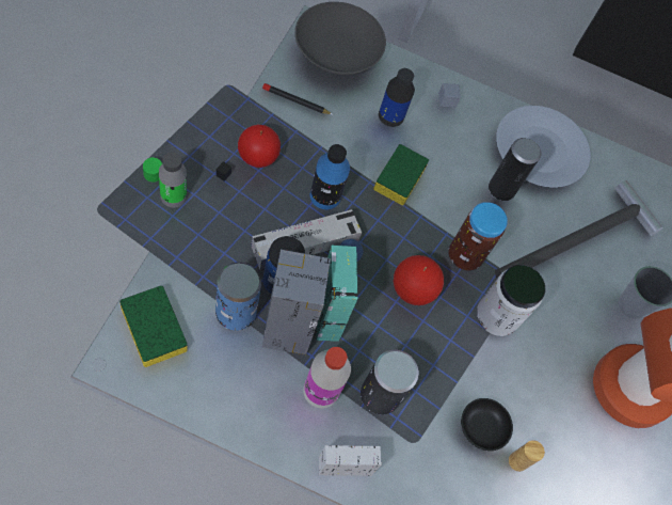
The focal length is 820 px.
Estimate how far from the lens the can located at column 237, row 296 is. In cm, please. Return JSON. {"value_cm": 121}
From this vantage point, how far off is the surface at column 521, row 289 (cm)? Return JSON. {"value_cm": 128}
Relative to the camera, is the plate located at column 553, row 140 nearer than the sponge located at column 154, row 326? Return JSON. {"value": false}
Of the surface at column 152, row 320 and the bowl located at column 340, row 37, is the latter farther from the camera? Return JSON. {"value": true}
